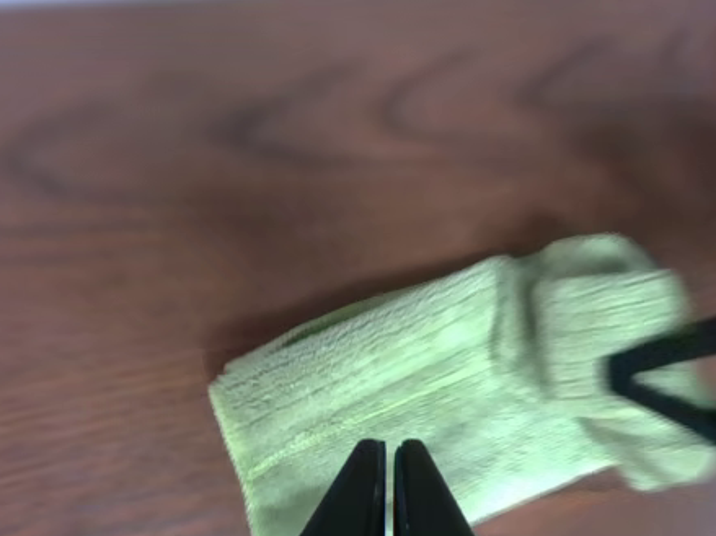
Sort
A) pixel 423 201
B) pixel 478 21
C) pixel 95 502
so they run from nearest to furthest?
pixel 95 502, pixel 423 201, pixel 478 21

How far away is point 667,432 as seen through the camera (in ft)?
0.749

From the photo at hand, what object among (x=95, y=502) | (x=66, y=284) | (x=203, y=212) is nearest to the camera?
(x=95, y=502)

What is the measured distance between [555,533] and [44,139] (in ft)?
1.073

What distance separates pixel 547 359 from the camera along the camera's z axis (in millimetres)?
248

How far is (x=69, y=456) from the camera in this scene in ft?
0.762

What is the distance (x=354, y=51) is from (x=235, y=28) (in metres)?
0.072

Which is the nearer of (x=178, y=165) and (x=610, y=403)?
(x=610, y=403)

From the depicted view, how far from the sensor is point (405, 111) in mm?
326

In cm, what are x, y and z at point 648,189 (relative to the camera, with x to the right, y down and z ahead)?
(19.5, -5.3, 34.4)

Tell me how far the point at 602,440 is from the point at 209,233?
8.96 inches

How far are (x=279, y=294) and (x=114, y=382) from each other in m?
0.085

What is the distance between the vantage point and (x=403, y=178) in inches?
12.19

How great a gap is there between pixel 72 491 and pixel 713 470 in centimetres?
33.1

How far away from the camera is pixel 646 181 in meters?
0.346

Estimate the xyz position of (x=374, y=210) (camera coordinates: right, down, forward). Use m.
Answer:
(0.010, -0.032, 0.299)

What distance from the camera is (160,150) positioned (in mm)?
286

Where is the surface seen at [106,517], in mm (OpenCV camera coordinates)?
(-107, 106, 228)

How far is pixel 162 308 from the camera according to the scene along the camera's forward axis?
0.852ft

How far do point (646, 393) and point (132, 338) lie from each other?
229 mm

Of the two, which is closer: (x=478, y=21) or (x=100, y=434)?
(x=100, y=434)

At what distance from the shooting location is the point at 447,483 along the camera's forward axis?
248 mm

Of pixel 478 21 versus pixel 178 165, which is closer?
pixel 178 165
